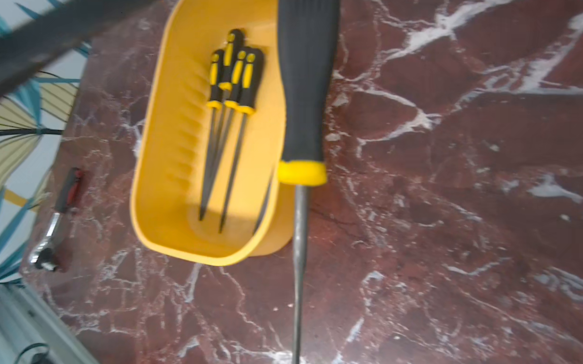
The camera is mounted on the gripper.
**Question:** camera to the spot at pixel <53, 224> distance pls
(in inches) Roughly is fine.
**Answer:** The camera sees the spot at pixel <53, 224> at a depth of 19 inches.

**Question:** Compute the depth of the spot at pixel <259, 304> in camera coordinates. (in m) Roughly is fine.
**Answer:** The spot at pixel <259, 304> is at a depth of 0.28 meters.

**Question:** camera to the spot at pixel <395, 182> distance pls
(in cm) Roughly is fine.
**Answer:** Seen from the camera, the spot at pixel <395, 182> lies at a depth of 25 centimeters.

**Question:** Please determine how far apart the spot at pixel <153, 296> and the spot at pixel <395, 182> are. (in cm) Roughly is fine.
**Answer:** The spot at pixel <153, 296> and the spot at pixel <395, 182> are 29 centimeters apart.

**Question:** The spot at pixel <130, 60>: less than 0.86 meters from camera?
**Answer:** yes

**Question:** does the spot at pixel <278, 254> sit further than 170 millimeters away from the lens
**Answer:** yes

